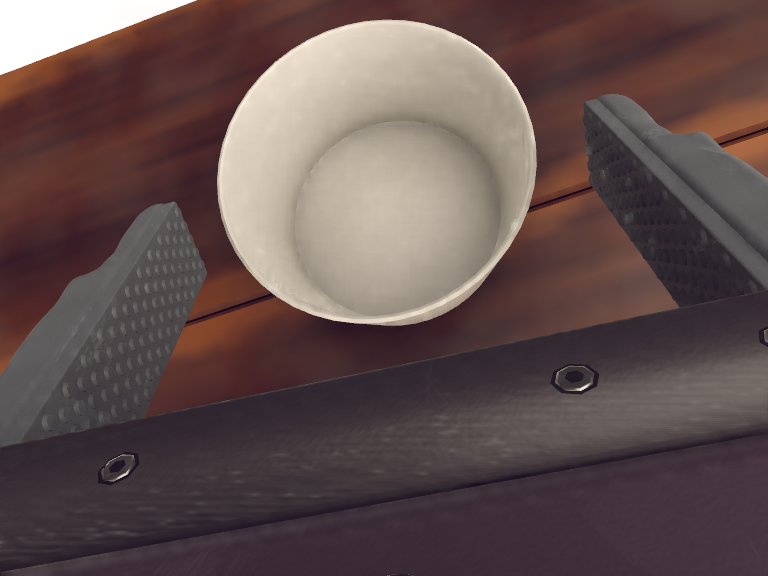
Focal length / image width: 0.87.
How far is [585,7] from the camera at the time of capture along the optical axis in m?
0.253

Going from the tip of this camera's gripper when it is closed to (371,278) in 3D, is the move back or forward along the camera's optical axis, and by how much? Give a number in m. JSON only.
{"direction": "forward", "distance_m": 0.057}

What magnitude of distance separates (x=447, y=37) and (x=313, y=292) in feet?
0.303

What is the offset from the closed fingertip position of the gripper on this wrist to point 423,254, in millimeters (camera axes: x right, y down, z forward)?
(14, 14, 56)

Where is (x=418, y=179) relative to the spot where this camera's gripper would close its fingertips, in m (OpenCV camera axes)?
(0.013, -0.014, 0.062)

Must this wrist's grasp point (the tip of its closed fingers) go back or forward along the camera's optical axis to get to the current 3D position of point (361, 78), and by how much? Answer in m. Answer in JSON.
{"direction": "forward", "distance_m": 0.047}

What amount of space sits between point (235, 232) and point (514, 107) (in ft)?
0.299

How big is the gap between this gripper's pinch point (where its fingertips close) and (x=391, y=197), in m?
0.063

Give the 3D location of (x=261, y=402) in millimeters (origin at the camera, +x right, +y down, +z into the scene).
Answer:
(-14, 13, 78)

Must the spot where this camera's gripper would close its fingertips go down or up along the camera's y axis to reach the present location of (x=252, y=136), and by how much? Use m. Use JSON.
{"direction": "up", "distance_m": 0.023}

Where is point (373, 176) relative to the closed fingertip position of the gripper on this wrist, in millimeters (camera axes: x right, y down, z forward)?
(-4, -15, 66)

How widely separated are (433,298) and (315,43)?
0.093m

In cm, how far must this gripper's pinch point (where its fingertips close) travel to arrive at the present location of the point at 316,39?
6.2

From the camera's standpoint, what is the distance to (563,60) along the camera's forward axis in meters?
0.249

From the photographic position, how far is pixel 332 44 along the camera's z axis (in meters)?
0.214

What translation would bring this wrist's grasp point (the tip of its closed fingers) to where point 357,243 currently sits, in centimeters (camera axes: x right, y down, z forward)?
(-0.9, 1.0, 6.1)

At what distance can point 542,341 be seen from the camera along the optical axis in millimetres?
75

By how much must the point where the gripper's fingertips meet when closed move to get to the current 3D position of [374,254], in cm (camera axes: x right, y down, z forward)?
(-0.3, 1.4, 5.9)

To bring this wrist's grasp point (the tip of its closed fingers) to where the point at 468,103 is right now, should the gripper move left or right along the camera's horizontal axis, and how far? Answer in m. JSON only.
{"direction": "right", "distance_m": 0.029}

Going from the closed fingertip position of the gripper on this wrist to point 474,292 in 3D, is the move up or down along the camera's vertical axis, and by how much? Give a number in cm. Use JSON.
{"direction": "down", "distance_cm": 2.8}
